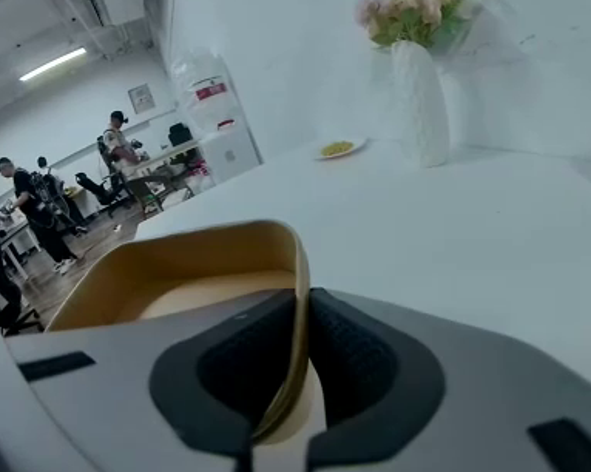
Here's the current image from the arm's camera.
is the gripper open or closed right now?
Closed on a thin edge
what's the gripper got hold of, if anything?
It's gripping the rim of a tan, tray-like container.
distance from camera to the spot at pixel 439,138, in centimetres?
31.6
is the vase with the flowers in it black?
No, the vase is white
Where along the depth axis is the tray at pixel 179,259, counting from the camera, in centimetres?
17.7
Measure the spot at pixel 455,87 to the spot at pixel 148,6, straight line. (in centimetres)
440.2
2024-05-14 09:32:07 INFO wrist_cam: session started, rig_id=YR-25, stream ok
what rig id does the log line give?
The rig id in the log is YR-25.
